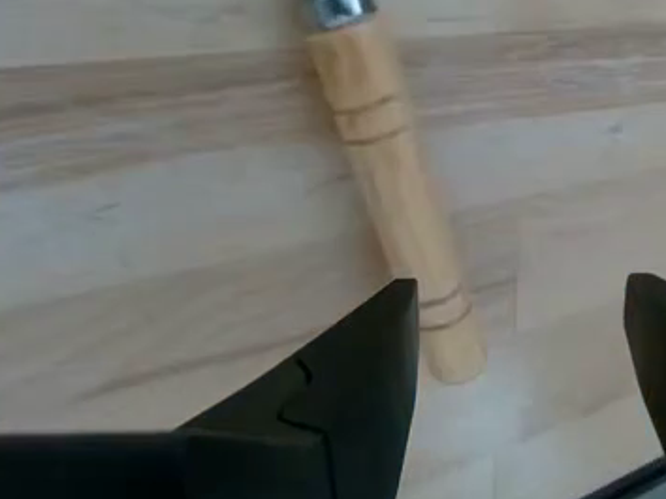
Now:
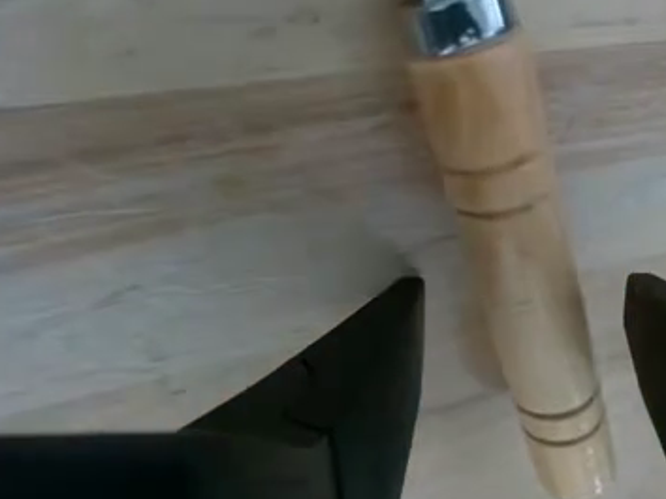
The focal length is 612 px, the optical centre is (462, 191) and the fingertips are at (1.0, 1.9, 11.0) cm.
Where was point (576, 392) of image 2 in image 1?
[445, 284]
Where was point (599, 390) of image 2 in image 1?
[461, 280]
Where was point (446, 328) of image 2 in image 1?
[348, 252]
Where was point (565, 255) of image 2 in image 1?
[430, 182]
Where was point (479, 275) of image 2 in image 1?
[365, 189]
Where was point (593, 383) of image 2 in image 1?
[458, 278]
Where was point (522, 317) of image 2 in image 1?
[394, 217]
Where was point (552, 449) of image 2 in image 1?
[430, 333]
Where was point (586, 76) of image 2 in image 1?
[438, 57]
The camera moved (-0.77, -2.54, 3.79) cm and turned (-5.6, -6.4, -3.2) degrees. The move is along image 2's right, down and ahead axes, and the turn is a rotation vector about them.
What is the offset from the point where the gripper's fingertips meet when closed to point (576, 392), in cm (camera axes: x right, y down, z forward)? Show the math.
Match in image 1: (445, 284)
Lens distortion: small
With the camera's turn undone = (445, 284) rotated by (5.6, 6.4, 3.2) degrees = (510, 224)
Shift in y = 224 − 392 = -168 px
Pixels from centre = 224 − 191 = 33 px
Depth = (focal length × move down − pixels from centre × move ahead) / shift = (612 × (-2.54) − 33 × 3.79) / (-168) = (-1554.48 − 125.07) / (-168) = -1679.55 / (-168) = 10.0 cm
Right of the camera = (x − centre x) × depth / focal length = (576 − 462) × 10.0 / 612 = 1.9 cm
Down from the camera = (y − centre y) × depth / focal length = (392 − 191) × 10.0 / 612 = 3.3 cm
Offset = (right, down, depth) − fingertips = (1.9, 3.3, 10.0) − (1.0, 1.9, 11.0) = (0.9, 1.4, -1.0) cm
Between the fingers? yes
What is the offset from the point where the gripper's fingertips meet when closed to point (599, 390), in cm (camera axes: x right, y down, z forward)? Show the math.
Match in image 1: (461, 280)
Lens distortion: small
With the camera's turn undone = (461, 280) rotated by (5.6, 6.4, 3.2) degrees = (526, 222)
Shift in y = 222 − 390 = -168 px
Pixels from centre = 222 − 191 = 31 px
Depth = (focal length × move down − pixels from centre × move ahead) / shift = (612 × (-2.54) − 31 × 3.79) / (-168) = (-1554.48 − 117.49) / (-168) = -1671.97 / (-168) = 10.0 cm
Right of the camera = (x − centre x) × depth / focal length = (599 − 462) × 10.0 / 612 = 2.2 cm
Down from the camera = (y − centre y) × depth / focal length = (390 − 191) × 10.0 / 612 = 3.3 cm
Offset = (right, down, depth) − fingertips = (2.2, 3.3, 10.0) − (1.0, 1.9, 11.0) = (1.2, 1.4, -1.0) cm
Between the fingers? yes
